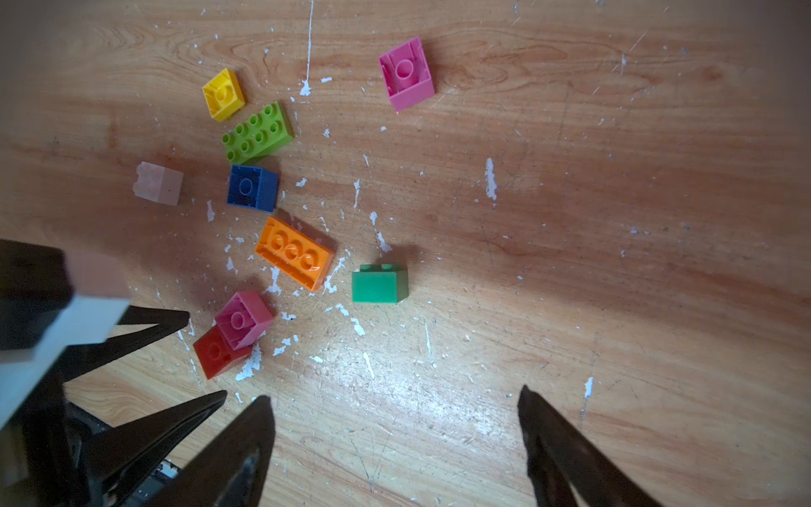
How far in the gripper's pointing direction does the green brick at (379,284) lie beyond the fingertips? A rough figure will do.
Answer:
4 in ahead.
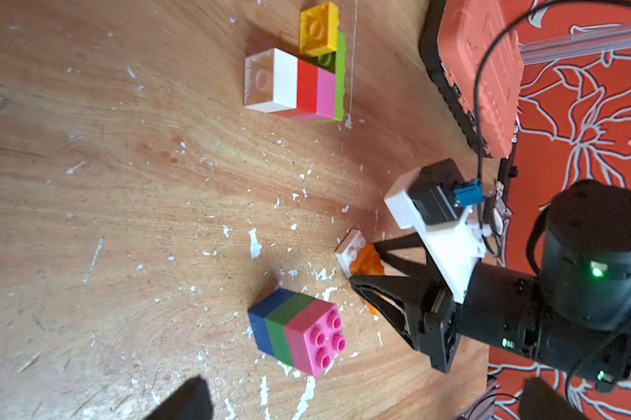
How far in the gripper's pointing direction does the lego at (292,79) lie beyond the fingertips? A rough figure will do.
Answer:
7 in ahead.
